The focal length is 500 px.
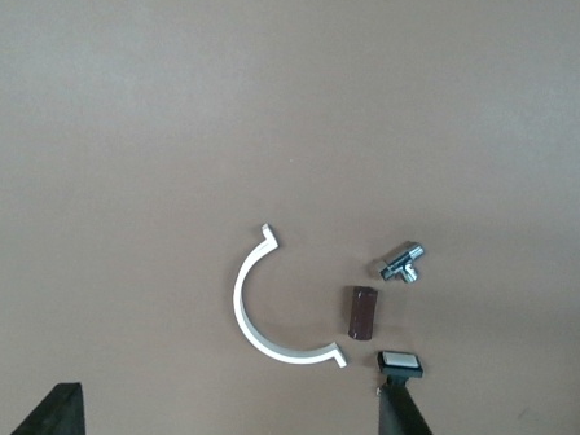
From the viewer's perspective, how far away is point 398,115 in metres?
0.596

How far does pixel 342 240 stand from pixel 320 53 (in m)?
0.222

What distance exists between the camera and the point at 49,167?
1.978 feet

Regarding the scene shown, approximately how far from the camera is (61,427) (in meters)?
0.131

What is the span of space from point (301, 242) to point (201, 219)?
0.126 meters

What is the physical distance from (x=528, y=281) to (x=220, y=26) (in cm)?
48.2

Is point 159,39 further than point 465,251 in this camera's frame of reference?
No

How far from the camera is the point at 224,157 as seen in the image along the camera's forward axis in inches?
23.71

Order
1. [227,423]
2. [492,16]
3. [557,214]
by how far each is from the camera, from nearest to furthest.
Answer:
[492,16]
[557,214]
[227,423]

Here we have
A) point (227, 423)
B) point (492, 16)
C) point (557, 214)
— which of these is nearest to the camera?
point (492, 16)

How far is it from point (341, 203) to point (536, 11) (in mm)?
307

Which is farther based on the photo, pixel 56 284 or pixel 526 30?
pixel 56 284

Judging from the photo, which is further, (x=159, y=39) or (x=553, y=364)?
(x=553, y=364)

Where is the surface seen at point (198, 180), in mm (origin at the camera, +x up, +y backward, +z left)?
(45, -606, 111)

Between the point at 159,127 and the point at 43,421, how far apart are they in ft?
1.666

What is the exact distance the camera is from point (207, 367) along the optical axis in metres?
0.645

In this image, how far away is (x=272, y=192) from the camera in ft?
1.999

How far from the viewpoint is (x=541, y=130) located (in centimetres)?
59.9

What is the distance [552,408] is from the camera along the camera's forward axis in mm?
657

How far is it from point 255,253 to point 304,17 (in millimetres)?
280

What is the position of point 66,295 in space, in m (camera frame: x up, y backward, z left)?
(-0.101, -0.629, 0.288)

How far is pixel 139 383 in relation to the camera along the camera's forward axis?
649 millimetres

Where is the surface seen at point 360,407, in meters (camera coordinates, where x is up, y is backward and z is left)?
(-0.247, -0.655, -0.091)
